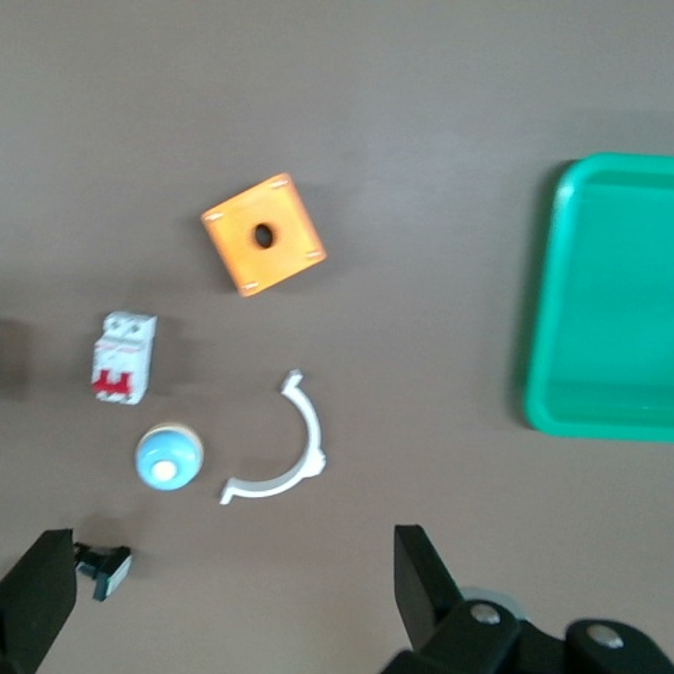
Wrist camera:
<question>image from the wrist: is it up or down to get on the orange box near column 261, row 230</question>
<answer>Go up.</answer>
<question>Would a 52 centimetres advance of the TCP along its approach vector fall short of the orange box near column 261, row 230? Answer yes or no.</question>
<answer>No.</answer>
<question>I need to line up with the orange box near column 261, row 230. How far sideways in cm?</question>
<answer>Looks like 0.7 centimetres to the right.</answer>
